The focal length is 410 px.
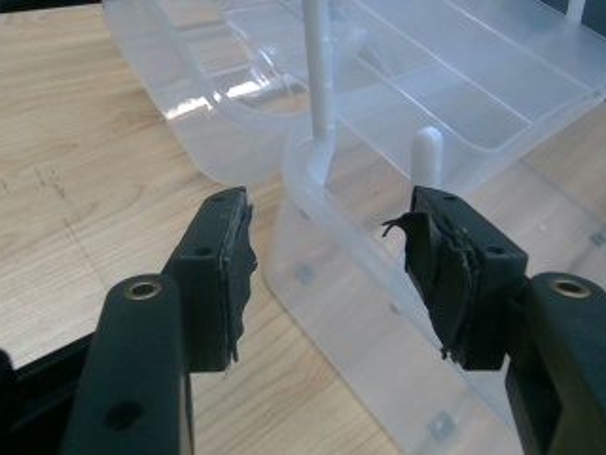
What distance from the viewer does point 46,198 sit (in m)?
0.261

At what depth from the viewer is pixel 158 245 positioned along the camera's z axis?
25.9 cm

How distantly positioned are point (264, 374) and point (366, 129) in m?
0.142

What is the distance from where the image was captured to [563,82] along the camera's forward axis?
0.252m

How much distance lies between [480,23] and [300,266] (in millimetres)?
210

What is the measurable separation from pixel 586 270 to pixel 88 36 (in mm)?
483

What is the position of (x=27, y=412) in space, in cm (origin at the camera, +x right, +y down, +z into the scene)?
(-4.2, 2.8, 6.1)

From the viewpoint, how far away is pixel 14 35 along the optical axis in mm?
352

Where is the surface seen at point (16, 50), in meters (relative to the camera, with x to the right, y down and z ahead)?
(-0.243, -0.150, 0.340)

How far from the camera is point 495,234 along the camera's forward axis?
0.086 meters

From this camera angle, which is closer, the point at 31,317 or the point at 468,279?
the point at 468,279

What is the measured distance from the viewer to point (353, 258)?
171mm

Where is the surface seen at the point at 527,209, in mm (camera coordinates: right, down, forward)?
(201, -16, 368)

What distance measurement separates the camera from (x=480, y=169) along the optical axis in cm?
14.7

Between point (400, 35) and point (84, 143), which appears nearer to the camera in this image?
point (400, 35)

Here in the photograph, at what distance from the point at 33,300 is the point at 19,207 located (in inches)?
2.70

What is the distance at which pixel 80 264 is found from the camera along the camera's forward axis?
0.239 metres

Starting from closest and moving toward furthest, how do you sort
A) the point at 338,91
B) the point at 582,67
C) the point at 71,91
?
the point at 338,91
the point at 582,67
the point at 71,91

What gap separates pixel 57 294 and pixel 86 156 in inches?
4.35

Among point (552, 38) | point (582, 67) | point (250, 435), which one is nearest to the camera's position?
point (250, 435)

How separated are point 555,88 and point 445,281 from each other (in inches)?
8.55

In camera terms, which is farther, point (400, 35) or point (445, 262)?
point (400, 35)

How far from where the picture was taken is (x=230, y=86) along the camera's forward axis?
378 millimetres
